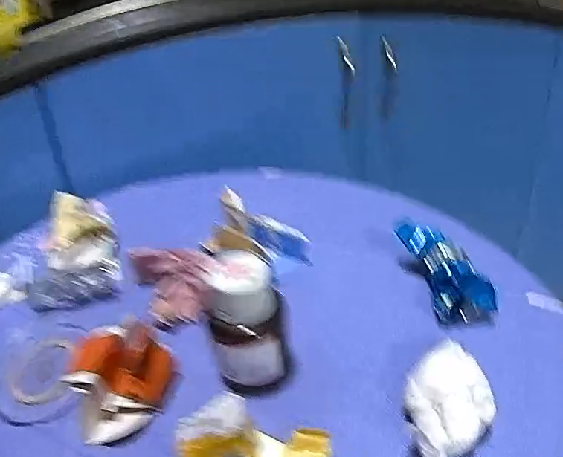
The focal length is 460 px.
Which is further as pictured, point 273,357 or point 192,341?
point 192,341

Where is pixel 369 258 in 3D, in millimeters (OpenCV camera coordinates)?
(65, 22, 337)

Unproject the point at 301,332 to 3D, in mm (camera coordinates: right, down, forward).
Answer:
(12, 64, 277)

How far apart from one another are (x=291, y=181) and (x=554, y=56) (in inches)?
20.66

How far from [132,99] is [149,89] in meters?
0.021

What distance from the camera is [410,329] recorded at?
271mm

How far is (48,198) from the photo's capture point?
48.4 cm

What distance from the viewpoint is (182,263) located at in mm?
314

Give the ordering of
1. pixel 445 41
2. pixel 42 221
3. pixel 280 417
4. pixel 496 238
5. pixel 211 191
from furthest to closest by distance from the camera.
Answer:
pixel 496 238 > pixel 445 41 > pixel 42 221 > pixel 211 191 > pixel 280 417

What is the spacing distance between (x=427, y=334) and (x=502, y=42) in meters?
0.531

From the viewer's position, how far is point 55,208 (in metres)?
0.369

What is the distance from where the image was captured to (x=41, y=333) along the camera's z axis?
0.300 m

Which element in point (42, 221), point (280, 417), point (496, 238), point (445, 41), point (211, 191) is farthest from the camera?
point (496, 238)

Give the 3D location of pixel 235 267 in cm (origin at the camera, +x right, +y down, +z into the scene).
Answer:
(-2.3, 1.8, 22.4)

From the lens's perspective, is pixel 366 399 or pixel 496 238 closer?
pixel 366 399

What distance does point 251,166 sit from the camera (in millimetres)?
561

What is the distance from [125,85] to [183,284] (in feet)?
0.891

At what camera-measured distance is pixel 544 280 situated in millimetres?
940

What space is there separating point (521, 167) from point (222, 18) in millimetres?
566

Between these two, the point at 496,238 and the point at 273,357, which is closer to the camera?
the point at 273,357

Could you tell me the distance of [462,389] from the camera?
0.647 feet

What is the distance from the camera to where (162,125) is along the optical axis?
49.6 centimetres

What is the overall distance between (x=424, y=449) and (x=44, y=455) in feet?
0.688
